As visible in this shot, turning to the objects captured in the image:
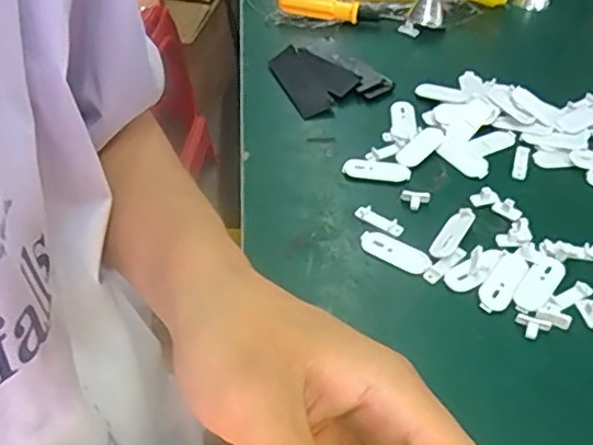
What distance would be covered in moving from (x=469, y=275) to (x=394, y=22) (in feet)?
1.10

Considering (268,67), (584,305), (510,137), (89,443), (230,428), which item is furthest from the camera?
(268,67)

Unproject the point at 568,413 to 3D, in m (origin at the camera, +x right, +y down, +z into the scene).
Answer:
(0.153, 0.108, 0.360)

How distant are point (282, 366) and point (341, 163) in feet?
1.04

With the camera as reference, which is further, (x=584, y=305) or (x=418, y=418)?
(x=584, y=305)

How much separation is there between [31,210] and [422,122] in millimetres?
350

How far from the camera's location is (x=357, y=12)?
65.7cm

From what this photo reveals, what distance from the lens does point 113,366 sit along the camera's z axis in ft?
1.10

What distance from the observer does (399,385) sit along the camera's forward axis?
0.20 meters

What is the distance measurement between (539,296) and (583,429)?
8.3 centimetres

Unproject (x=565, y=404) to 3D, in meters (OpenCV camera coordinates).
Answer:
(0.152, 0.103, 0.363)

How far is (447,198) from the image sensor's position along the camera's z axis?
47.3 cm

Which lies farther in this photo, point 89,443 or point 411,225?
point 411,225

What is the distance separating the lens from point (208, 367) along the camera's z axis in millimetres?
206

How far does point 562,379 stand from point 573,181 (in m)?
0.18

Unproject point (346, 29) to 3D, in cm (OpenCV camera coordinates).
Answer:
(5.1, -19.6, 65.6)

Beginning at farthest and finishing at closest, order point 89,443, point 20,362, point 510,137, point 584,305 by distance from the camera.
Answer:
point 510,137 > point 584,305 > point 89,443 > point 20,362

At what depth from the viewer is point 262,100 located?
0.58 m

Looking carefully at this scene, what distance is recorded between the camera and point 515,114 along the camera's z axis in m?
0.53

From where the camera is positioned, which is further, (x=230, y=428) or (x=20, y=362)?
(x=20, y=362)

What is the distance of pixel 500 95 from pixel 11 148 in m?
0.42

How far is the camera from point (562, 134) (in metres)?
0.51

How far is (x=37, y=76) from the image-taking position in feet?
0.90
